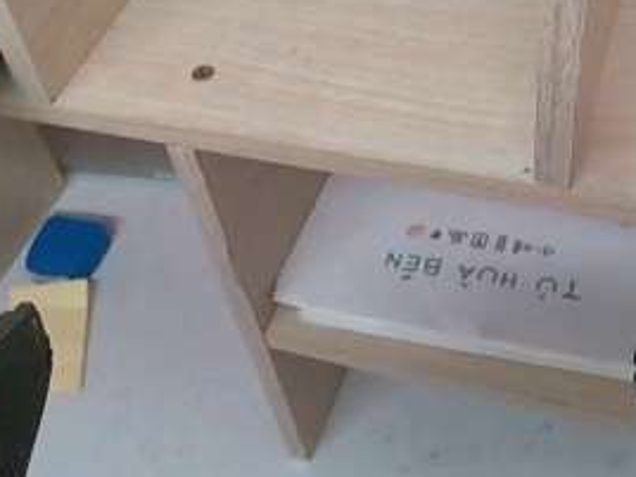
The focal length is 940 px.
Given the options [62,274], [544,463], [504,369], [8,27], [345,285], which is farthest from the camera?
[62,274]

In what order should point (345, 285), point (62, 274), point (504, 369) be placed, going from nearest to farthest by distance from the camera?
1. point (504, 369)
2. point (345, 285)
3. point (62, 274)

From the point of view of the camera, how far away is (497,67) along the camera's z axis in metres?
0.311

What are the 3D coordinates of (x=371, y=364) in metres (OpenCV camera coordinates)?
(0.023, 0.053, 0.401)

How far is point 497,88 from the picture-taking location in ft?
0.997

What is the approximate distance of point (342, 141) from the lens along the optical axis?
301mm

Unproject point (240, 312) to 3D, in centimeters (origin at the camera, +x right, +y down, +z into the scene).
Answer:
(-3.3, 3.1, 40.6)

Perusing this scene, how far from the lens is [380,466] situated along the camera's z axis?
0.499m

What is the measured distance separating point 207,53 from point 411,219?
129 millimetres

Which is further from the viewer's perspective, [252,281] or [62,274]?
[62,274]

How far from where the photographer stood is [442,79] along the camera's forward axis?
31.2 cm

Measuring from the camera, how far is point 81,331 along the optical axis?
0.585 m

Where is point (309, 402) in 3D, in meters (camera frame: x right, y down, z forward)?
(-0.004, 0.084, 0.486)

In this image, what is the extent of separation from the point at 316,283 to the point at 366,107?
121 millimetres

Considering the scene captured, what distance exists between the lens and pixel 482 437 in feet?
1.638

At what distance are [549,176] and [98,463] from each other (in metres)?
0.350

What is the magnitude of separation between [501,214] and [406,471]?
15.9 cm

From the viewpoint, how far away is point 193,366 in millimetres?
560

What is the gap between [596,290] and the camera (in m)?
0.380

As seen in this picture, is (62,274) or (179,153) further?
(62,274)

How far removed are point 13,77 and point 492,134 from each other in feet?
0.555

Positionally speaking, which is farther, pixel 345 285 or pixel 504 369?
pixel 345 285

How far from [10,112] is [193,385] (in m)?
0.243
